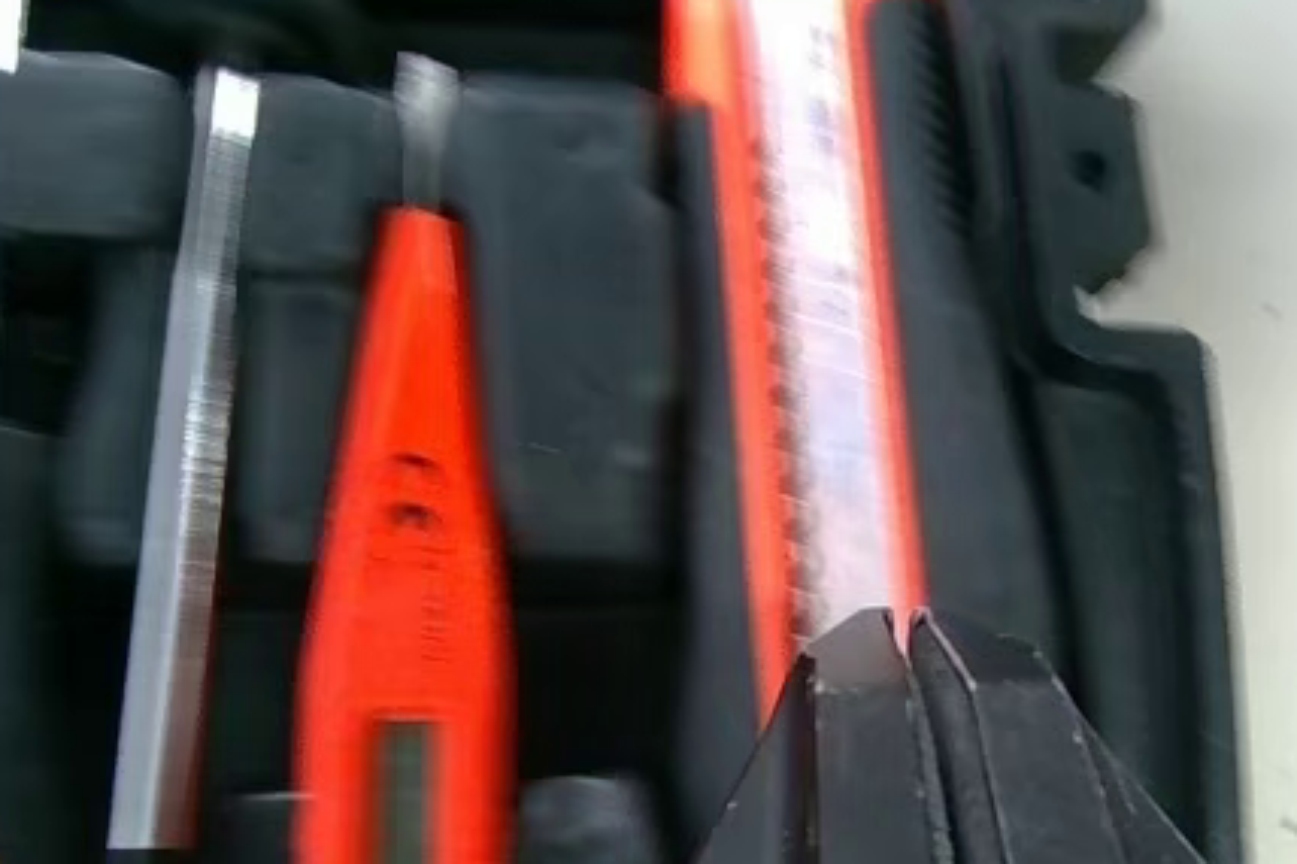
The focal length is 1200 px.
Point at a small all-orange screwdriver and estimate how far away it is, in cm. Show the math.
Location: (389, 768)
Endpoints: (302, 683), (511, 690)
Span in the image = sqrt((511 - 302)^2 + (690 - 683)^2) = 209 px
True span: about 1.7 cm
Depth = focal length * true span / span in the image = 1200 * 1.7 / 209 = 9.8 cm
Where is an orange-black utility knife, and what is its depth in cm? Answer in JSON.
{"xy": [813, 253], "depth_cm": 11.7}
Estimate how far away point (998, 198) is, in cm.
12.1
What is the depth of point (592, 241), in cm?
11.7
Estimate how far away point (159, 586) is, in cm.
10.5
